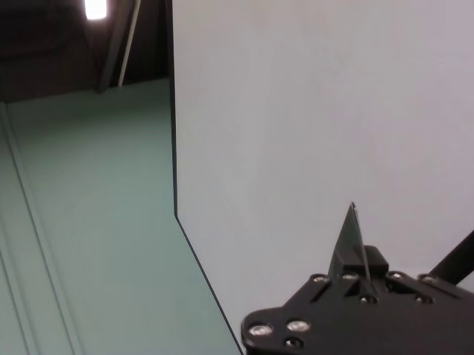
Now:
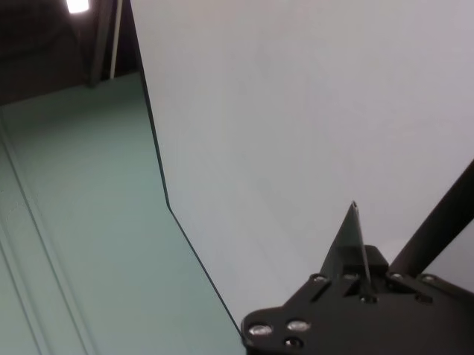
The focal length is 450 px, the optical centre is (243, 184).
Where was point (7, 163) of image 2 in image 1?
[10, 159]
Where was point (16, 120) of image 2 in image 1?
[22, 118]
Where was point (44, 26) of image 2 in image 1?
[58, 29]
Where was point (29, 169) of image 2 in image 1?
[31, 167]
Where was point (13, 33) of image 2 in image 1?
[27, 33]
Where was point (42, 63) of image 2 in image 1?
[53, 65]
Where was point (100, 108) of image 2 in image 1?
[107, 114]
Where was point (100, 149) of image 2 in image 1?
[103, 154]
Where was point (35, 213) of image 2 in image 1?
[33, 212]
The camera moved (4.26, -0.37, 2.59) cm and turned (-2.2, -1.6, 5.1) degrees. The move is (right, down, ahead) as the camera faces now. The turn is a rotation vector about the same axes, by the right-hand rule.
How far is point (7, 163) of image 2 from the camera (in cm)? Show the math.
In image 1: (10, 159)
Lens distortion: small
Corrected for the turn = (10, 159) rotated by (2.2, 1.6, -5.1) degrees = (23, 162)
Parallax in x = 23 - 7 = 16 px
Pixels from centre = 23 - 243 = -220 px
Depth = (focal length * move right - pixels from centre * move ahead) / parallax = (450 * 4.26 - (-220) * 2.59) / 16 = (1917 - (-569.8)) / 16 = 2486.8 / 16 = 155.4 cm
